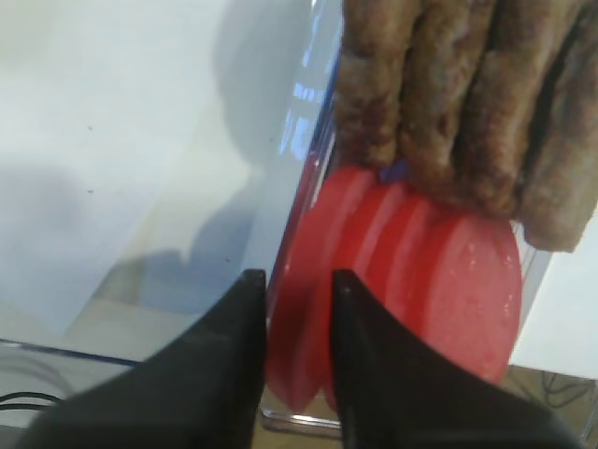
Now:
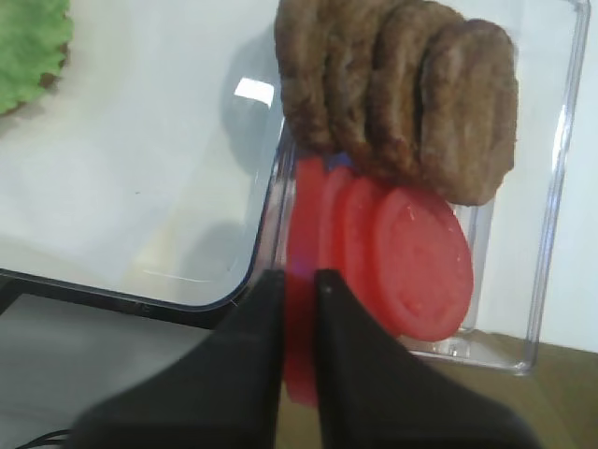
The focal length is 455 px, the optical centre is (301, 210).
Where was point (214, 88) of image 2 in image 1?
[206, 20]
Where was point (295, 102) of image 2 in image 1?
[360, 100]
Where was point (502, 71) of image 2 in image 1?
out of view
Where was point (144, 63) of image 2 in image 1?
out of view
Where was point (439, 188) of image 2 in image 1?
[534, 238]
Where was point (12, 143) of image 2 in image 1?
out of view
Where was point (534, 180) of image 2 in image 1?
out of view
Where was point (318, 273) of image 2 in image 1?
on the gripper
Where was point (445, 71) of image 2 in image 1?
out of view
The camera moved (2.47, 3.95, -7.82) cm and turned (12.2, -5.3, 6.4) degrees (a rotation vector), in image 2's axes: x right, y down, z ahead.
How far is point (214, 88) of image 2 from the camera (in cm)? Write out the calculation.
Match in image 1: (206, 20)
Lens distortion: small
Without the rotation = (206, 20) rotated by (-12.2, 5.3, -6.4) degrees = (240, 136)
Disparity in y = 136 - 88 = 48 px
Pixels from centre = 136 - 210 = -74 px
Depth = (focal length · move down - pixels from centre · move ahead) / disparity = (455 · 3.95 - (-74) · (-7.82)) / 48 = (1797.25 - 578.68) / 48 = 1218.57 / 48 = 25.4 cm
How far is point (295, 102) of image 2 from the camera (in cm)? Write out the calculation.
Match in image 1: (360, 100)
Lens distortion: small
Without the rotation = (360, 100) rotated by (-12.2, 5.3, -6.4) degrees = (394, 190)
Disparity in x = 394 - 295 = 99 px
Pixels from centre = 394 - 301 = 93 px
Depth = (focal length · move right - pixels from centre · move ahead) / disparity = (455 · 2.47 - 93 · (-7.82)) / 99 = (1123.85 - (-727.26)) / 99 = 1851.11 / 99 = 18.7 cm
